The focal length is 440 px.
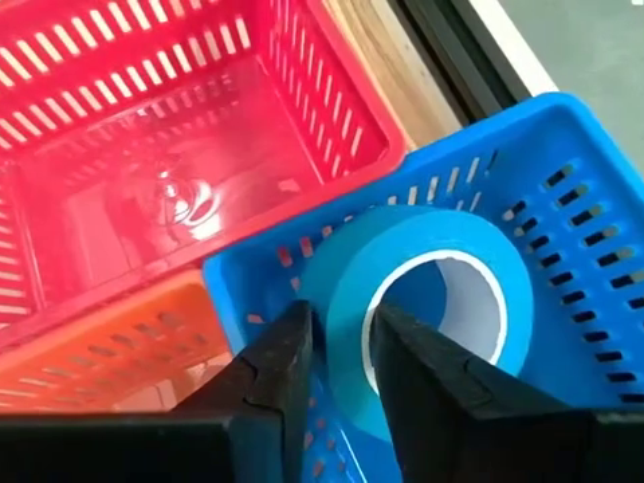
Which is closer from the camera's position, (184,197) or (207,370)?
(207,370)

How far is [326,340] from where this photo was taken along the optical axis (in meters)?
0.10

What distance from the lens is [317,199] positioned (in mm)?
117

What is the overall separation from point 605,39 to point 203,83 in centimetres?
132.3

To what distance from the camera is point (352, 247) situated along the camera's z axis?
0.346 ft

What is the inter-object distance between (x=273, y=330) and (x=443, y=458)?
38mm

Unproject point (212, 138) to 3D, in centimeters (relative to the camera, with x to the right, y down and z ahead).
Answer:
(-4.8, -4.5, 18.7)

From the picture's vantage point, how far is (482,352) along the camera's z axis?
0.12m

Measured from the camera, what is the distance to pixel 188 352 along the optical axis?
5.89 inches

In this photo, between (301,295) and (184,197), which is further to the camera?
(184,197)

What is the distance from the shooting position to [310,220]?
120mm

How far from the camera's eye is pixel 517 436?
1.86 inches

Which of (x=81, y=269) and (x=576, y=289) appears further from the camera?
(x=81, y=269)

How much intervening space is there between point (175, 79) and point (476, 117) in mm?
130

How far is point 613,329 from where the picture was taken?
0.449 feet

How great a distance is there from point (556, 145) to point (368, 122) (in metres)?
0.06

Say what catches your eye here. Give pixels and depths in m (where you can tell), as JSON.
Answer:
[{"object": "glossy blue tape roll", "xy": [431, 302]}, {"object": "red basket", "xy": [109, 201], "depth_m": 0.180}]

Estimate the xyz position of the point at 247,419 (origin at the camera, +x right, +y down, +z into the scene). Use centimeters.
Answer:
(-0.7, 1.7, 4.1)
